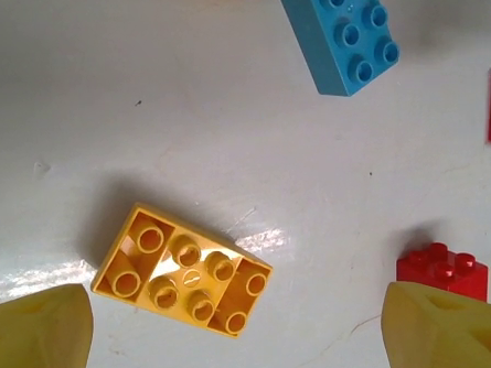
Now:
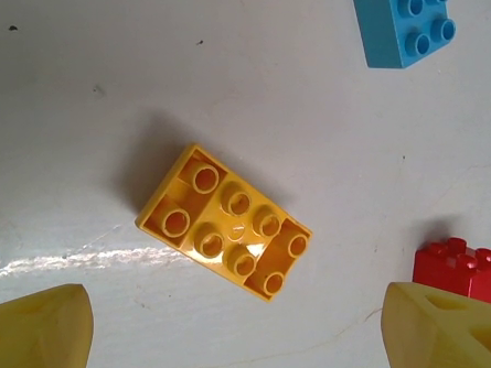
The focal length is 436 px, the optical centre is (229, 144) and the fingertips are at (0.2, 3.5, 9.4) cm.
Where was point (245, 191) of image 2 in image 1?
[194, 242]
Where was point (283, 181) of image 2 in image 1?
[243, 217]
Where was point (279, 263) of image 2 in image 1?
[240, 303]
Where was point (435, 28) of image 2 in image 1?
[378, 51]
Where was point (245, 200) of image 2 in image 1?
[195, 251]
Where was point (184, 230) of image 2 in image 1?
[136, 289]
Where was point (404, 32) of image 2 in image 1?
[345, 61]
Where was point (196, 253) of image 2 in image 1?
[153, 307]
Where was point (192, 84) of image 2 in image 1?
[135, 143]
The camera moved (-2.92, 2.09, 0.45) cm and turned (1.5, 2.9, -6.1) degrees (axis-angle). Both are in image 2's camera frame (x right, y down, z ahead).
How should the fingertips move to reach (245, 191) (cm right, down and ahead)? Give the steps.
Same point in image 1: (194, 242)
Lens distortion: small
Without the rotation = (194, 242) rotated by (-1.5, -2.9, 6.1) degrees = (160, 249)
Shift in x = 160 - 245 = -85 px
Pixels from centre = 160 - 229 = -69 px
Depth = (focal length * move right - pixels from centre * move ahead) / shift = (436 * (-2.92) - (-69) * 0.45) / (-85) = (-1273.12 - (-31.05)) / (-85) = -1242.07 / (-85) = 14.6 cm
Right of the camera = (x - centre x) * depth / focal length = (245 - 229) * 14.6 / 436 = 0.5 cm
Down from the camera = (y - centre y) * depth / focal length = (191 - 144) * 14.6 / 436 = 1.6 cm
From the fingertips = (right, down, depth) - fingertips = (0.5, 1.6, 14.6) - (0.2, 3.5, 9.4) = (0.3, -1.9, 5.2) cm
If I closed now, would that point be between the fingertips? no
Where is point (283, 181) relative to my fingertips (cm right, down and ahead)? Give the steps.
Same point in image 1: (243, 217)
Lens distortion: small
Without the rotation = (243, 217) rotated by (-1.5, -2.9, 6.1) degrees = (212, 229)
Shift in x = 212 - 283 = -71 px
Pixels from centre = 212 - 229 = -17 px
Depth = (focal length * move right - pixels from centre * move ahead) / shift = (436 * (-2.92) - (-17) * 0.45) / (-71) = (-1273.12 - (-7.65)) / (-71) = -1265.47 / (-71) = 17.8 cm
Right of the camera = (x - centre x) * depth / focal length = (283 - 229) * 17.8 / 436 = 2.2 cm
Down from the camera = (y - centre y) * depth / focal length = (181 - 144) * 17.8 / 436 = 1.5 cm
From the fingertips = (right, down, depth) - fingertips = (2.2, 1.5, 17.8) - (0.2, 3.5, 9.4) = (2.0, -2.0, 8.4) cm
If I closed now, would that point be between the fingertips? no
